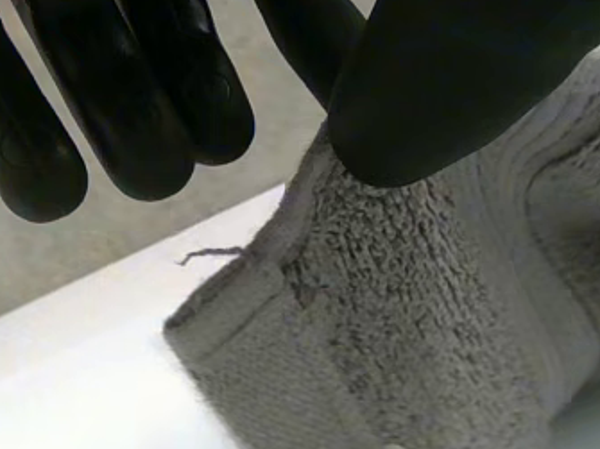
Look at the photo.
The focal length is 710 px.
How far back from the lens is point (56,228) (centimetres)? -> 62cm
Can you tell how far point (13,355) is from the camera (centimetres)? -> 54cm
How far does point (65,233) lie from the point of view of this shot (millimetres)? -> 627mm
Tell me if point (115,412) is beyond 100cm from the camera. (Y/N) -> N
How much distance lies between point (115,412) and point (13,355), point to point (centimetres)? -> 17cm
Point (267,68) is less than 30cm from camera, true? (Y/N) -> N
